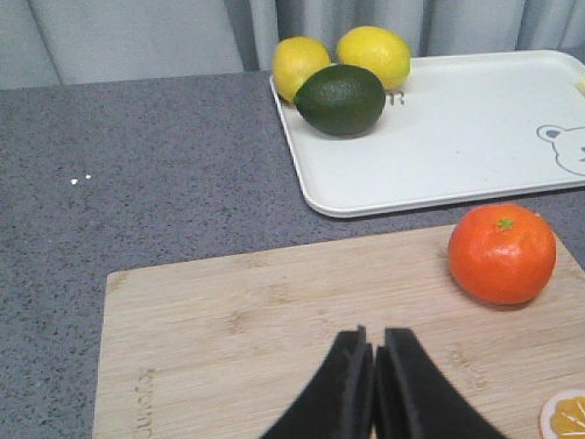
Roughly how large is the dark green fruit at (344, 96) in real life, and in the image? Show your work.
Physical size ~ 7.3 cm
Edge pixels: (317, 128), (368, 70)
Apparent size = sqrt((368 - 317)**2 + (128 - 70)**2) = 77 px
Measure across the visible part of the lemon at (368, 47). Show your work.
Physical size ~ 7.8 cm
Edge pixels: (345, 34), (409, 72)
Apparent size = sqrt((409 - 345)**2 + (72 - 34)**2) = 74 px
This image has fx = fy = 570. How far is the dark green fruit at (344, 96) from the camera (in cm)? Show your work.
Distance from the camera = focal length * physical size / apparent size = 570 * 7.3 / 77 = 54.0 cm
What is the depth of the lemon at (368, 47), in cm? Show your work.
Distance from the camera = focal length * physical size / apparent size = 570 * 7.8 / 74 = 60.1 cm
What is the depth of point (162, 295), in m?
0.375
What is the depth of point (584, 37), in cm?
78.6
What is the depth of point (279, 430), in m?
0.079
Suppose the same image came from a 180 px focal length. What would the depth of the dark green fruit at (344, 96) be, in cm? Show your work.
Distance from the camera = focal length * physical size / apparent size = 180 * 7.3 / 77 = 17.1 cm
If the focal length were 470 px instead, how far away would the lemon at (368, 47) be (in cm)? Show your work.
Distance from the camera = focal length * physical size / apparent size = 470 * 7.8 / 74 = 49.5 cm
